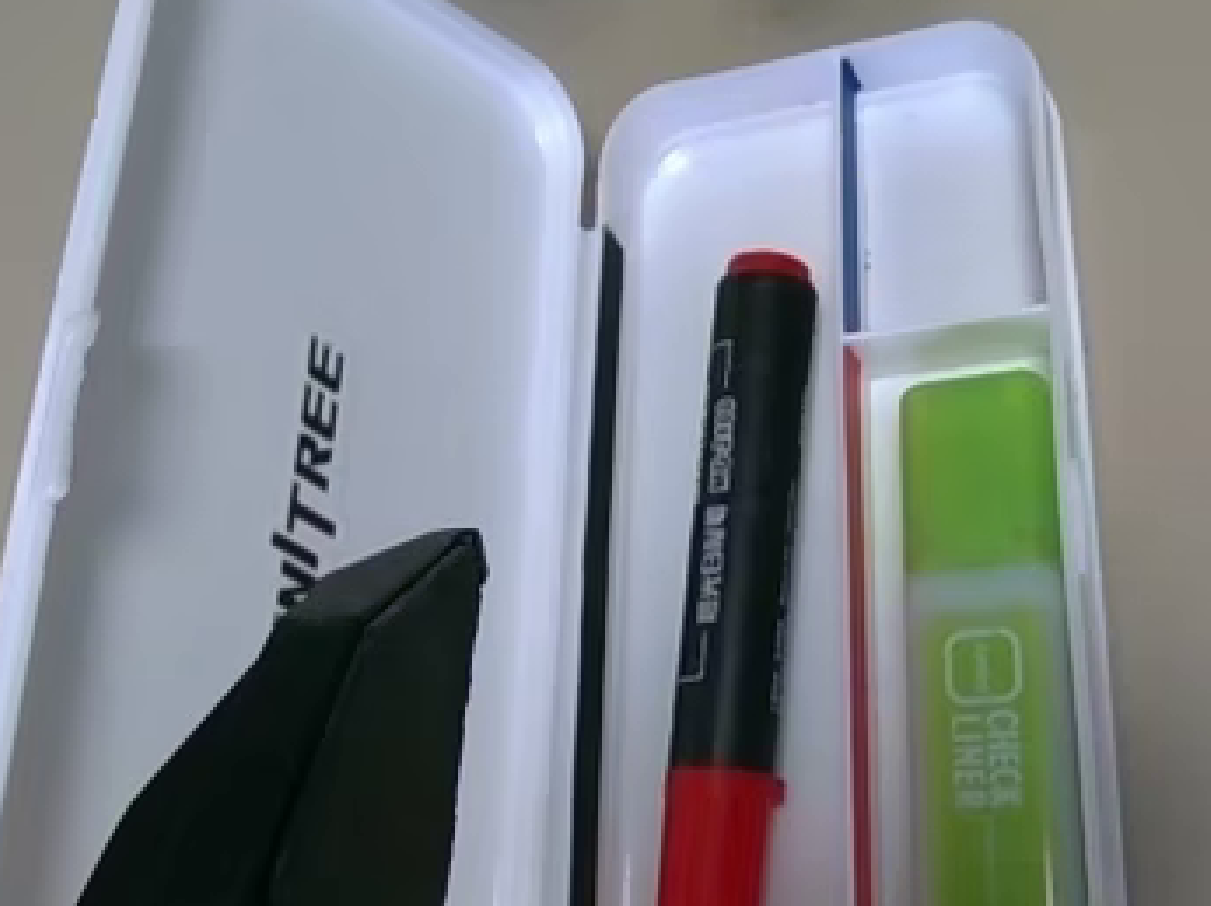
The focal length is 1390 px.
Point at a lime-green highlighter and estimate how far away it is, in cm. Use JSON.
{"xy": [988, 599], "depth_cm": 23.3}
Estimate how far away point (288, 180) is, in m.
0.221
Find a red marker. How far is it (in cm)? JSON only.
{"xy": [722, 792], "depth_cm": 22.7}
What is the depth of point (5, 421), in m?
0.319
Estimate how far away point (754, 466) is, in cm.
23.3
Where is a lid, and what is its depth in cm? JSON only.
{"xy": [334, 180], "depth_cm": 22.8}
